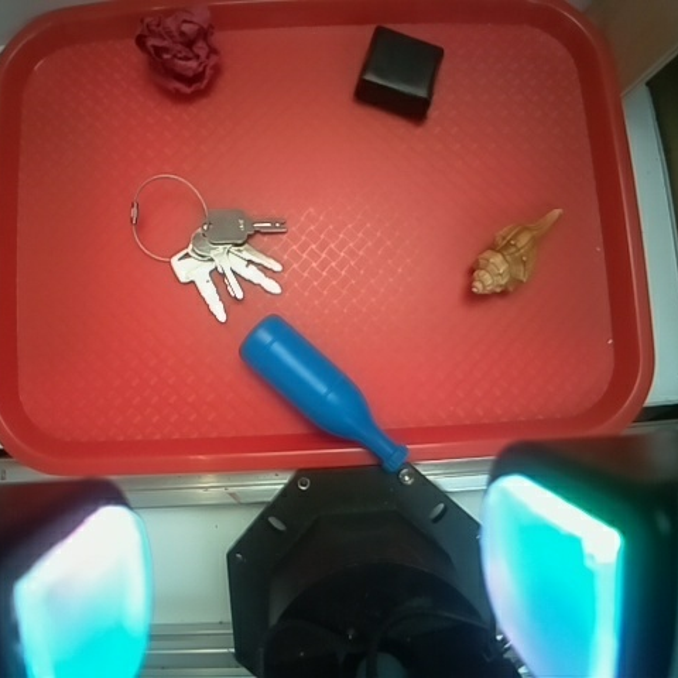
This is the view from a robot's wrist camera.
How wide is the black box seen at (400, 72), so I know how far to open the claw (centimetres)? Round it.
5
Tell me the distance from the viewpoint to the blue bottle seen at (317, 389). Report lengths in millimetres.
260
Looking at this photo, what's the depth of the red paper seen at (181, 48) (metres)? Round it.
0.28
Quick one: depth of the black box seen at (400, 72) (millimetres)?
288
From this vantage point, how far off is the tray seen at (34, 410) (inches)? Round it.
11
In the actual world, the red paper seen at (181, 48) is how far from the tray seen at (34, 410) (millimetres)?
246
